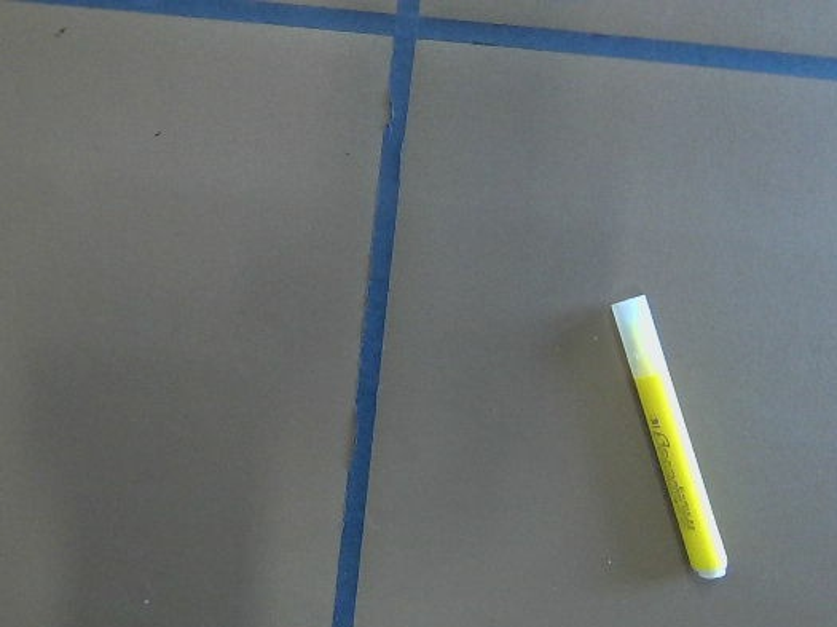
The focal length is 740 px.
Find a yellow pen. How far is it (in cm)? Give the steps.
Pixel: (664, 415)
Edge pixels: (627, 300), (714, 578)
Size in pixels = √((714 − 627)² + (578 − 300)²) = 291 px
Actual size ≈ 13.1 cm
Depth = focal length × actual size ÷ size in pixels = 740 × 13.1 ÷ 291 = 33.3 cm
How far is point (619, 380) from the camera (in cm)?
34.0
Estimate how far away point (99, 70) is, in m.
0.340
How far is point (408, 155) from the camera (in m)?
0.339
